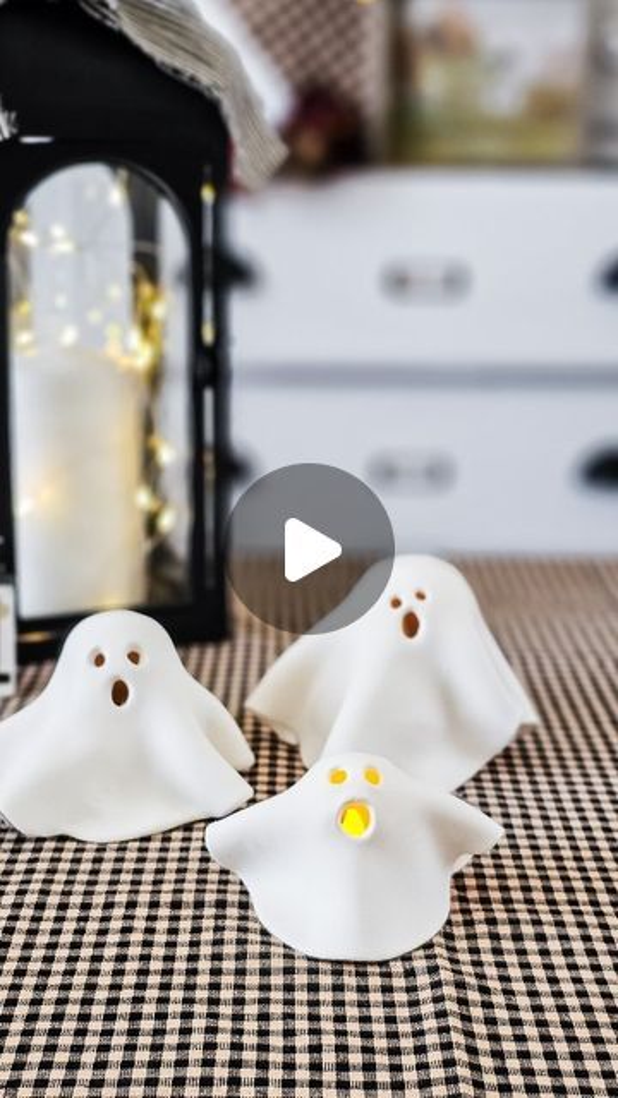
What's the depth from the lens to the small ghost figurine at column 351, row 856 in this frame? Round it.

76 cm.

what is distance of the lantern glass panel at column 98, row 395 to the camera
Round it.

98 cm.

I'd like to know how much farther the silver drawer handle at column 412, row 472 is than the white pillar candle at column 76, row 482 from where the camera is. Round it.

88 cm.

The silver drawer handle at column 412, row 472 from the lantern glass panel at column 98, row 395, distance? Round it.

90 cm.

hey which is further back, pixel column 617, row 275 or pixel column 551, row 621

Pixel column 617, row 275.

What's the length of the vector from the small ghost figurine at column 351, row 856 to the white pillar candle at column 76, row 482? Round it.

30 cm.

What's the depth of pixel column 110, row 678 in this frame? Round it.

84 cm.

